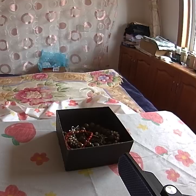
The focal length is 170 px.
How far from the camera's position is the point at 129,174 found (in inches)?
3.71

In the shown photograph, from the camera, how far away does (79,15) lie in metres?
1.953

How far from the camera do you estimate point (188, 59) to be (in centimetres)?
166.4

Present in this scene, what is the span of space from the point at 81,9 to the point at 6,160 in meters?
2.081

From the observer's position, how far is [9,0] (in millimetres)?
1537

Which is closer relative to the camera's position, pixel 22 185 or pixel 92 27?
pixel 22 185

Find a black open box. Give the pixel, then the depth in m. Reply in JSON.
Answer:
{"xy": [95, 157], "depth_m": 0.283}

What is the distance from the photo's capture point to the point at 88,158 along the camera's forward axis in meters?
0.277

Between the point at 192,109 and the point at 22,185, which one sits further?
the point at 192,109

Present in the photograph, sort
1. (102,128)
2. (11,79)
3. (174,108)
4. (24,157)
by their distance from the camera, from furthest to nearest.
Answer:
(174,108) → (11,79) → (102,128) → (24,157)

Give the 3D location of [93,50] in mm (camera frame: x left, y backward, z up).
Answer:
(35, -2215, 641)

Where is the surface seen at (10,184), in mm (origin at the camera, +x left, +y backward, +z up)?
(140, -224, -148)

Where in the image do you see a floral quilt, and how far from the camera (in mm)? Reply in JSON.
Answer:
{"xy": [36, 92], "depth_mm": 1150}

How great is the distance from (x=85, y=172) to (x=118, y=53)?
2.283m

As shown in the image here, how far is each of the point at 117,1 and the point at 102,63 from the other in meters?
0.931

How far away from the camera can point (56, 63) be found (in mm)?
2037

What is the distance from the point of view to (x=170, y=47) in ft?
5.686

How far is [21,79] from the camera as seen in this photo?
4.294 feet

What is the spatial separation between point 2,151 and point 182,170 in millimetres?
397
